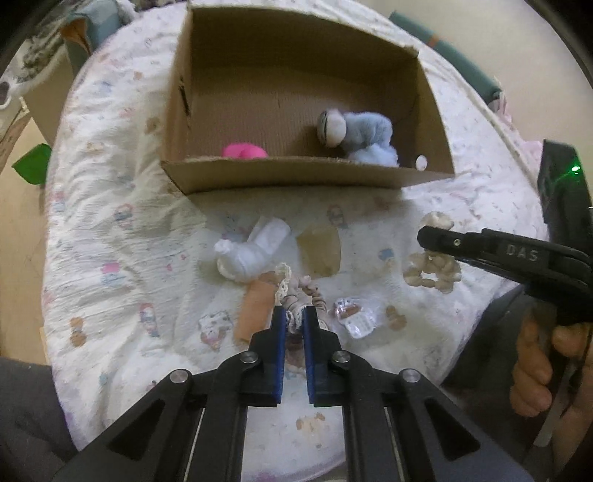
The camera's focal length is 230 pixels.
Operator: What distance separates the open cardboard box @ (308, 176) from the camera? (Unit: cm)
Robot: 19.4
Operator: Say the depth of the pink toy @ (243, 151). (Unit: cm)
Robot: 19.5
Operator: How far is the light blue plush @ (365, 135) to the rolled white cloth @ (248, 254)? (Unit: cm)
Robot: 17.1
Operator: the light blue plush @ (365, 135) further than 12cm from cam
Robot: Yes.
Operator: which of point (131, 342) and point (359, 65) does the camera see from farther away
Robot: point (359, 65)
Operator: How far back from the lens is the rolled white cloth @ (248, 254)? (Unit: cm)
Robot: 17.3
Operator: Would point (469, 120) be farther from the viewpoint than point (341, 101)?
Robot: Yes.
